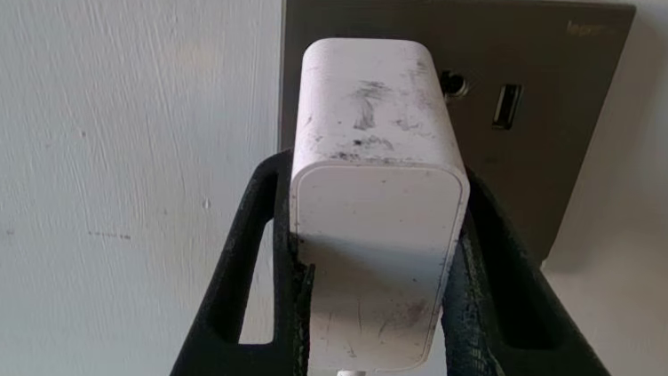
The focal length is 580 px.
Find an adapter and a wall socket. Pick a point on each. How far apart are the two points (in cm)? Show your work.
Adapter: at (379, 199), depth ≈ 9.8 cm
Wall socket: at (527, 75), depth ≈ 14.6 cm
Difference in the image plane ≈ 5.3 cm
Depth difference = 14.6 - 9.8 = 4.8 cm
Total distance = √(difference in the image plane² + depth difference²) = √(5.3² + 4.8²) = 7.2 cm
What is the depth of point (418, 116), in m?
0.106
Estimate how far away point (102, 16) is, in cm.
14.4
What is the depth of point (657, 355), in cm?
22.8
